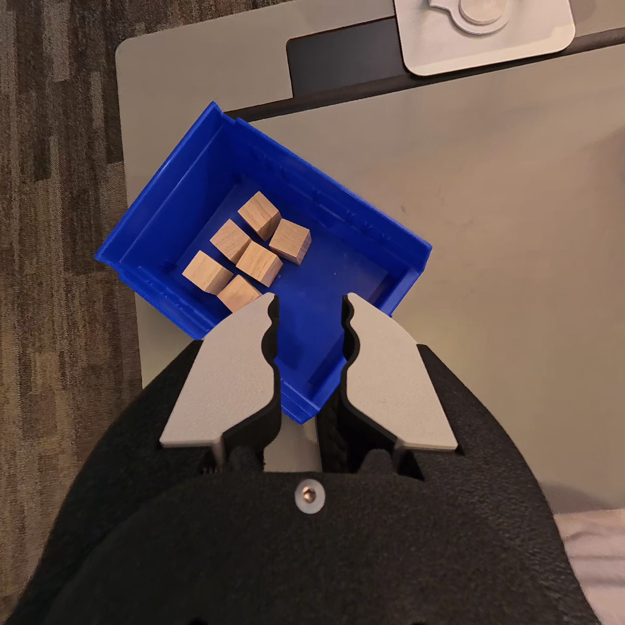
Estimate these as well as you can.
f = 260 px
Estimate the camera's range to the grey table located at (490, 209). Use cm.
34.8 cm
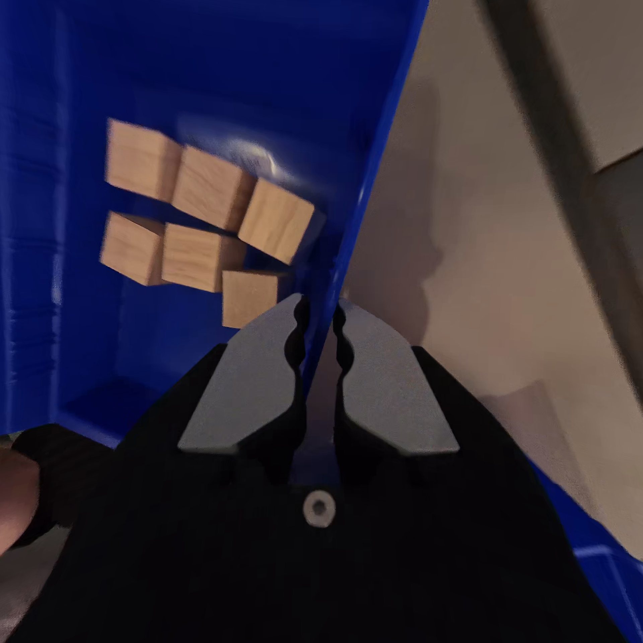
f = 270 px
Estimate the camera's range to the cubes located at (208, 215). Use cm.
17.5 cm
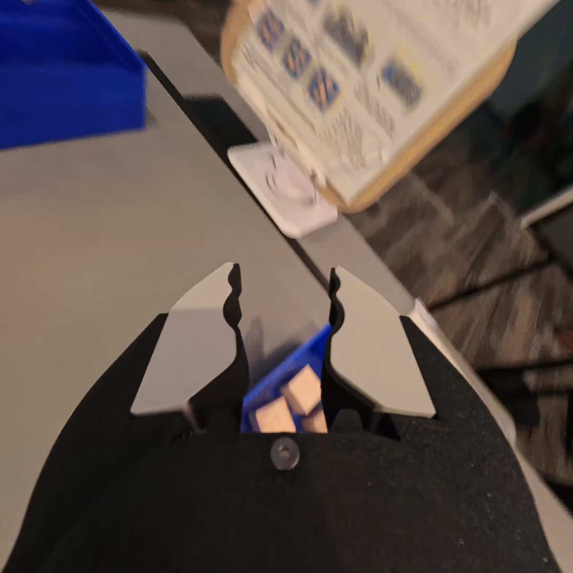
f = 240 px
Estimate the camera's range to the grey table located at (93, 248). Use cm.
32.0 cm
